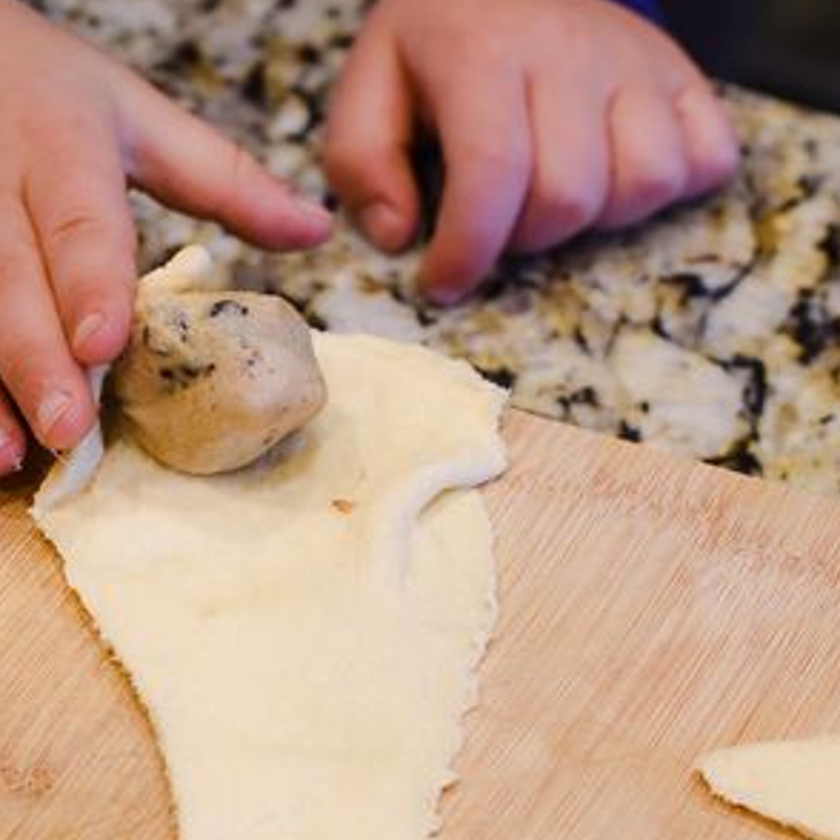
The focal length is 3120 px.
check: width of the ball of cookie dough < 68mm?
yes
If I'm looking through this camera, how far away is the dough scrap seen at column 292, row 690? Answer in a sentence.
In camera coordinates, the dough scrap seen at column 292, row 690 has a depth of 504mm.
Straight-line distance, the dough scrap seen at column 292, row 690 to the ball of cookie dough seen at column 215, row 378? Answer in a sentence.
distance from the dough scrap seen at column 292, row 690 to the ball of cookie dough seen at column 215, row 378 is roughly 55mm
